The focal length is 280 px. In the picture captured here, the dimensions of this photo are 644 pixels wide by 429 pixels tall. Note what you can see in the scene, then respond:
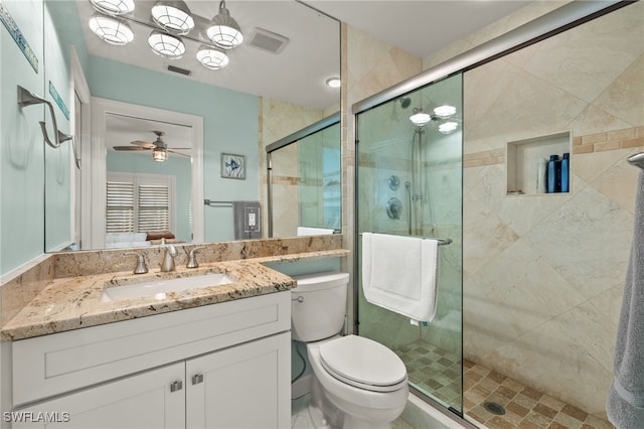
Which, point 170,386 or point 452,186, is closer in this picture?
point 170,386

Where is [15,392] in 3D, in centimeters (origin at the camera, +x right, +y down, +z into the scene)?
(-75, 44, 69)

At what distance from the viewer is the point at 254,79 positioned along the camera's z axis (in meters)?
1.62

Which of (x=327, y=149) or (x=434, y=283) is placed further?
(x=327, y=149)

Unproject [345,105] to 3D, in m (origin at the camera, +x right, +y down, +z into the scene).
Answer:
(0.16, -0.76, 1.97)

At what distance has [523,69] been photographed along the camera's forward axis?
74.2 inches

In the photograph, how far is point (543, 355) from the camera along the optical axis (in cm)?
180

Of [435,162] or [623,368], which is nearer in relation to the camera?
[623,368]

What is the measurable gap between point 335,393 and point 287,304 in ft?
1.63

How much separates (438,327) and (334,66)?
5.85 feet

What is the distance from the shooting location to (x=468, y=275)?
218 cm

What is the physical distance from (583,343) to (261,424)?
6.03 ft

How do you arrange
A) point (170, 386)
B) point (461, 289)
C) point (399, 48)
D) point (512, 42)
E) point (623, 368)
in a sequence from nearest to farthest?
point (623, 368) < point (170, 386) < point (512, 42) < point (461, 289) < point (399, 48)

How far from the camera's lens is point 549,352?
1.77m

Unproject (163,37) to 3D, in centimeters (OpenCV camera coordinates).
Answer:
(-76, -84, 135)

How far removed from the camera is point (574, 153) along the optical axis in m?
1.67

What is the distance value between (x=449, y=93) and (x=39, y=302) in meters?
1.86

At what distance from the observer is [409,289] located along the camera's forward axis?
1.54 m

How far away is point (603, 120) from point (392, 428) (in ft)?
6.76

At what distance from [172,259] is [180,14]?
46.7 inches

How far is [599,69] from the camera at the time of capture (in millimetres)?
1577

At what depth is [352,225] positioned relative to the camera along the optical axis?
77.6 inches

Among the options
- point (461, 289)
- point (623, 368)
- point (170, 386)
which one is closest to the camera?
point (623, 368)
